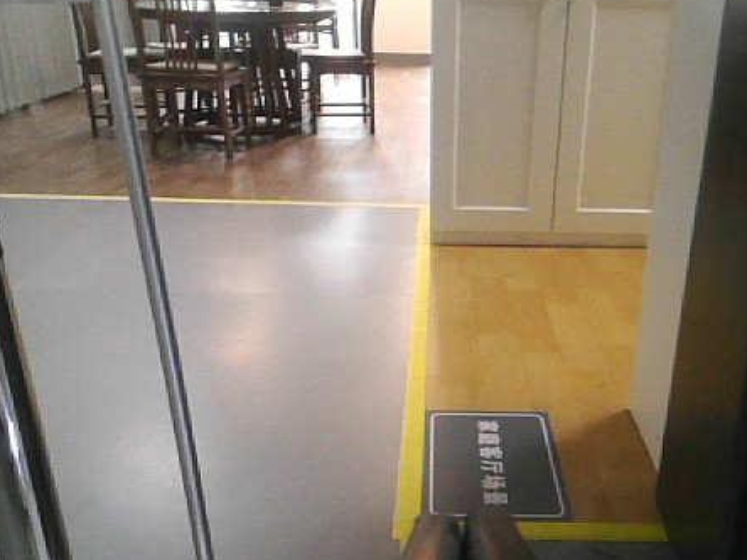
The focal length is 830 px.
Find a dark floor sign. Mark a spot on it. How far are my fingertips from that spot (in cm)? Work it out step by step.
Where the fingertips would meet: at (462, 550), depth ≈ 12.0 cm
Dark floor sign: at (496, 464), depth ≈ 184.7 cm
Forward = object depth - fingertip depth = 184.7 - 12.0 = 172.7 cm
Right of the fingertips ≈ 7.8 cm
Down from the fingertips ≈ 24.2 cm
Straight-line distance = √(forward² + right² + down²) = √(172.7² + 7.8² + 24.2²) = 174.6 cm
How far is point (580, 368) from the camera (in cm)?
230.9
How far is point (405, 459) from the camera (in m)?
1.863
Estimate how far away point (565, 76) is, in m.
3.090
